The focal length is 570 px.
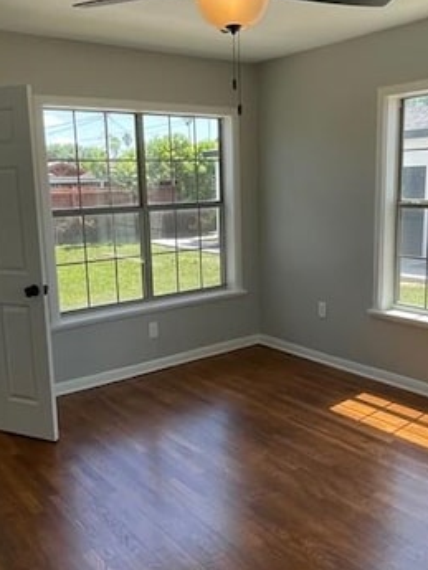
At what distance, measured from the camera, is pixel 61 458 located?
333cm

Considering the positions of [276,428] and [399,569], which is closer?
[399,569]

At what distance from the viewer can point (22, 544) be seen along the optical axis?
8.33 feet

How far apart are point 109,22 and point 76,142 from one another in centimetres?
97

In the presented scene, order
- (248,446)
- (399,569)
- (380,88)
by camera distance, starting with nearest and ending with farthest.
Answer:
(399,569) < (248,446) < (380,88)

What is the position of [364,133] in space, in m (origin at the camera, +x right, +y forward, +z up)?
(1.13, 4.21, 1.13)

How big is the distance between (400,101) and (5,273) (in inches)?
116

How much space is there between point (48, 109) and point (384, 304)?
287 centimetres

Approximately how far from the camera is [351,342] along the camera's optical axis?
4.54m

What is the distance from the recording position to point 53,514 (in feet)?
9.05

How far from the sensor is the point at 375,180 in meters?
4.16

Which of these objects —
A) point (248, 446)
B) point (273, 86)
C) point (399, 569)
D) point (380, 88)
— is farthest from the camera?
point (273, 86)

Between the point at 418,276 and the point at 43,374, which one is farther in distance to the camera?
the point at 418,276

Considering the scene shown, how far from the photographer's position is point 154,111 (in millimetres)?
4566

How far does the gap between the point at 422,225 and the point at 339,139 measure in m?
0.95

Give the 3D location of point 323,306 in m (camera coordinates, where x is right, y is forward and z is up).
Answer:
(0.93, 4.76, -0.18)

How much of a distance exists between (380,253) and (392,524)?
218cm

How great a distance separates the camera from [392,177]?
4136mm

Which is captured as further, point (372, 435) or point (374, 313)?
point (374, 313)

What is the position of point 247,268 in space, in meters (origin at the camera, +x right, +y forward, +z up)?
(0.32, 5.28, 0.15)

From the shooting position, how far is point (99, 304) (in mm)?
4549

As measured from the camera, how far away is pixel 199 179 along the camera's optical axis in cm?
502

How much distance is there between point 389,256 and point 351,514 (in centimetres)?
217
